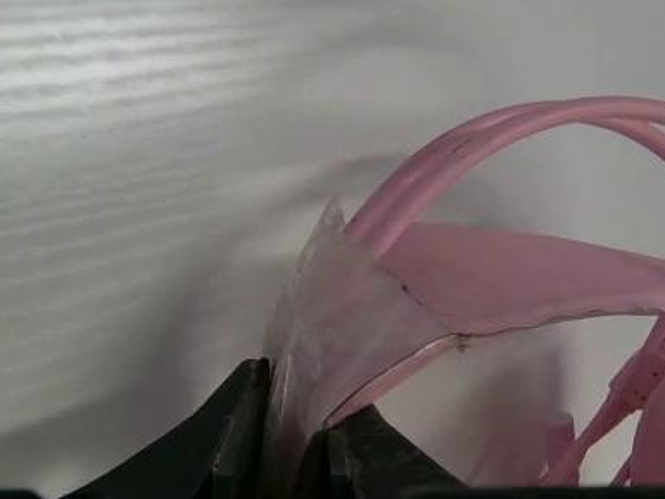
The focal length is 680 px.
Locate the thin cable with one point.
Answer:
(650,370)

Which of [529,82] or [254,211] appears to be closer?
[254,211]

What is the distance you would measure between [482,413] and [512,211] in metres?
0.07

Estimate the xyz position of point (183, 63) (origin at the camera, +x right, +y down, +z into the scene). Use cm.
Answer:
(-3.3, -4.1, 15.3)

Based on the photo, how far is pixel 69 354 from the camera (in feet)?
0.46

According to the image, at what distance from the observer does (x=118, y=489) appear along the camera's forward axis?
3.02 inches

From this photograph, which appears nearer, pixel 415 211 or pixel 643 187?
pixel 415 211

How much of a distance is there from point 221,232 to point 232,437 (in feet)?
0.23

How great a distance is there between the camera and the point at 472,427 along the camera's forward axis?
0.22 metres

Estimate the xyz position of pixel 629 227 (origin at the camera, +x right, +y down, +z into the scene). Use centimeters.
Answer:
(11.8, -0.9, 27.0)

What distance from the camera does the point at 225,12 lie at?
6.25 inches

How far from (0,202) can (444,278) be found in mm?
87

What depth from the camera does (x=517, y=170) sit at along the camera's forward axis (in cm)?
22.5

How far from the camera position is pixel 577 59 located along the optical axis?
24.2 cm

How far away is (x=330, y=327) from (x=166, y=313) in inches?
2.02

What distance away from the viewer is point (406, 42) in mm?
193

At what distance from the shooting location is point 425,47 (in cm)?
19.8

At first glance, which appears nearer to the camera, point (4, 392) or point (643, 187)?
point (4, 392)
